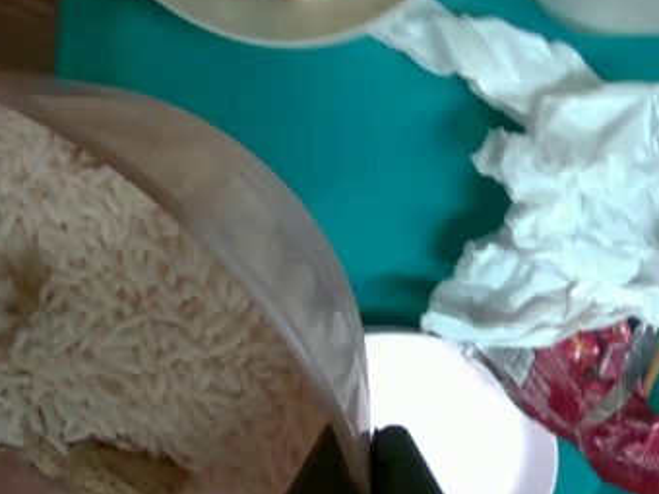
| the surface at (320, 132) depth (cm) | 24.5 |
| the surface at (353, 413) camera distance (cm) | 8.2 |
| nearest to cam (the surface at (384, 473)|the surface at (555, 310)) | surface at (384, 473) |
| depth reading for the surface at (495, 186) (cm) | 26.0 |
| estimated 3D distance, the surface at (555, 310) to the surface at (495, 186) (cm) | 5.6 |
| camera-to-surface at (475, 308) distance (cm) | 25.0 |
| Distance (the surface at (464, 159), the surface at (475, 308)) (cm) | 6.1 |
